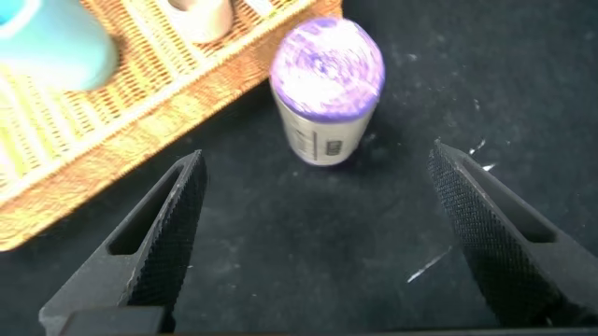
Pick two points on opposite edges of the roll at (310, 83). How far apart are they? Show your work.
Real size ≈ 6.3 cm
Edges: (272, 65), (372, 113)
Apparent size = √((372 − 272)² + (113 − 65)²) = 111 px
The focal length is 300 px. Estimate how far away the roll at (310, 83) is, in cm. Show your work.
Distance from the camera = focal length × real size ÷ apparent size = 300 × 6.3 ÷ 111 = 17.0 cm
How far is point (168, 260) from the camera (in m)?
0.09
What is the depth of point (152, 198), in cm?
9.2
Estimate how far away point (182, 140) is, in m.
0.28
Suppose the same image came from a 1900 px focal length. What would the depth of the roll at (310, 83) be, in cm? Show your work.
Distance from the camera = focal length × real size ÷ apparent size = 1900 × 6.3 ÷ 111 = 107.8 cm
